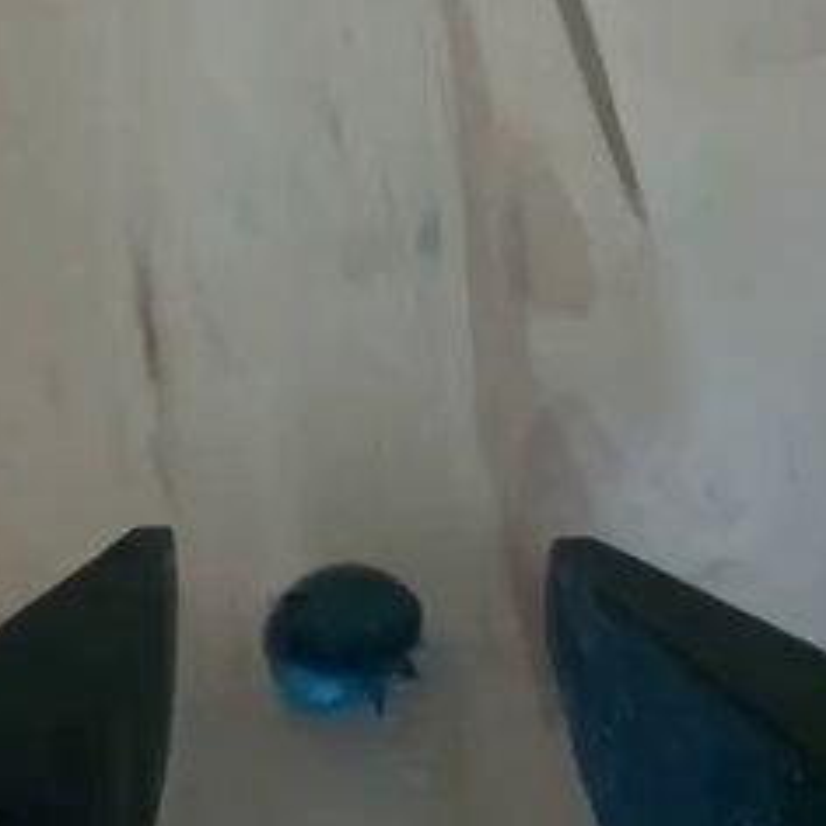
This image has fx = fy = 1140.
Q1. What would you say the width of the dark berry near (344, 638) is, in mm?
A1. 15 mm

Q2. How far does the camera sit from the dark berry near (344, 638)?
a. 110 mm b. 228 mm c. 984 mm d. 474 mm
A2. a

